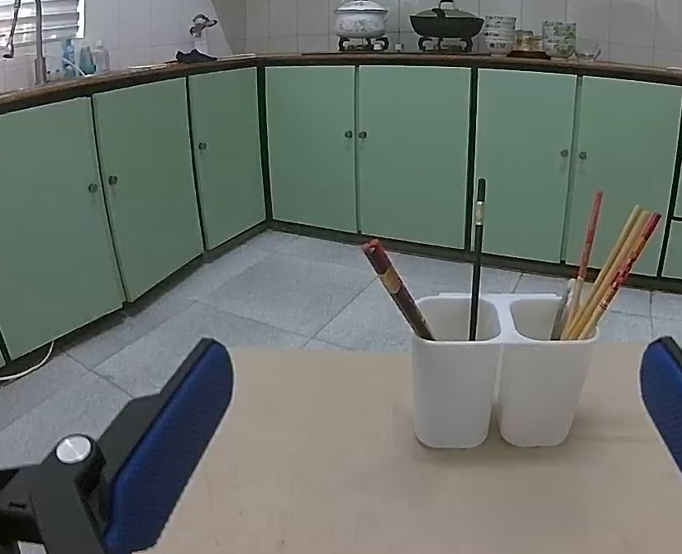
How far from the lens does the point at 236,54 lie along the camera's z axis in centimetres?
256.8

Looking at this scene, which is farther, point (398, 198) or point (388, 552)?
point (398, 198)

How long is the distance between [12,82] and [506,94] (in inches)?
70.88

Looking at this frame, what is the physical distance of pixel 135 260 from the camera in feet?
5.346

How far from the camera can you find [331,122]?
1963 mm

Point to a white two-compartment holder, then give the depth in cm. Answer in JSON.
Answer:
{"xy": [493, 384], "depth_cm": 39.3}

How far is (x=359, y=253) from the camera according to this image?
6.760ft

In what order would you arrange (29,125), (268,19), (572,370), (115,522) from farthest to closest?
(268,19) → (29,125) → (572,370) → (115,522)

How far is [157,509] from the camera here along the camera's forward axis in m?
0.088

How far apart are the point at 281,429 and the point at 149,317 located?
1.327 metres

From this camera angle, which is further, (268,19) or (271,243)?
(268,19)

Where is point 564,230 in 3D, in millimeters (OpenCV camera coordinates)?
(781, -154, 1660)

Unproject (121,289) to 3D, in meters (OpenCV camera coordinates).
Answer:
(-0.741, 0.062, 1.602)

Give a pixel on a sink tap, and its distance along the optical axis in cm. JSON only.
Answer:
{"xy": [39, 36], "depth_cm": 145.4}

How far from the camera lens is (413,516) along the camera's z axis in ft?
1.192

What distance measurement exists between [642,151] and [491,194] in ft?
1.853

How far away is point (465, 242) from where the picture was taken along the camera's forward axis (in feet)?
6.180

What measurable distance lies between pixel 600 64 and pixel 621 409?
1380 mm

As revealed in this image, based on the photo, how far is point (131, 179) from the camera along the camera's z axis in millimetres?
1558
